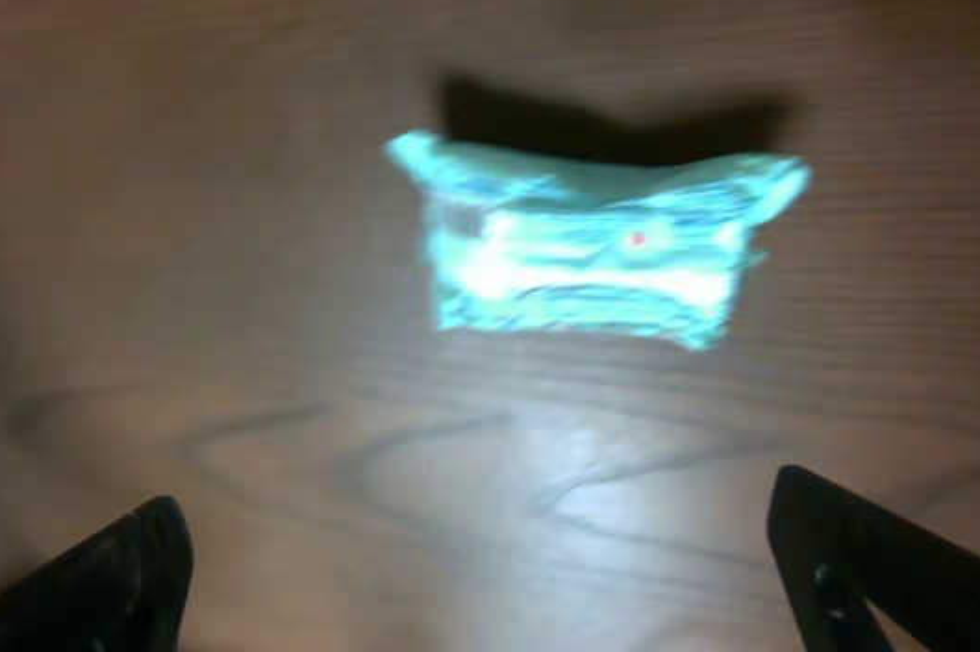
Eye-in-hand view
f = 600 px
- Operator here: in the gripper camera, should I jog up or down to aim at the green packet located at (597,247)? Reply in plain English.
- For pointing at the green packet located at (597,247), the required shift in the wrist image is up.
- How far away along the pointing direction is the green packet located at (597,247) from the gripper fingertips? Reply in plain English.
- The forward offset of the green packet located at (597,247) from the gripper's fingertips along the gripper's pointing direction is 11.4 centimeters.
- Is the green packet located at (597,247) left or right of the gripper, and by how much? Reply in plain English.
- The left/right displacement of the green packet located at (597,247) relative to the tool tip is 4.3 centimeters right.
